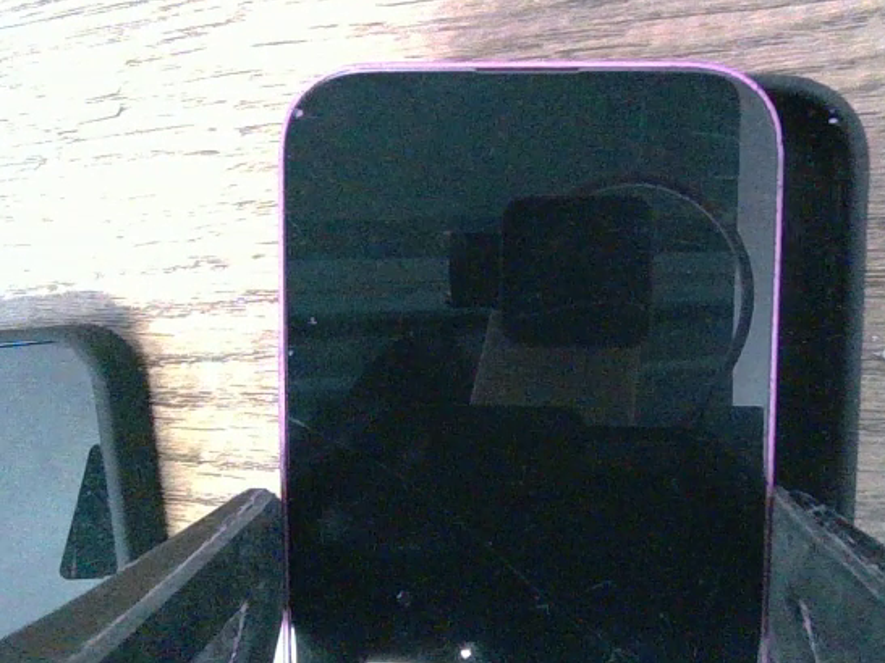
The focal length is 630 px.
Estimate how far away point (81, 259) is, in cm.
15.0
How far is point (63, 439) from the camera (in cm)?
14.0
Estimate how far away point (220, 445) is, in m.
0.14
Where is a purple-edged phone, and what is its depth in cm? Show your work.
Location: (534, 248)
Edge pixels: (285, 377), (774, 377)
Apparent span = 774 - 285 = 489 px
True span ≈ 6.9 cm
Distance = focal length * true span / apparent span = 630 * 6.9 / 489 = 8.9 cm
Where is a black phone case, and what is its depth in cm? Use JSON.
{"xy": [109, 359], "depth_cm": 13.9}
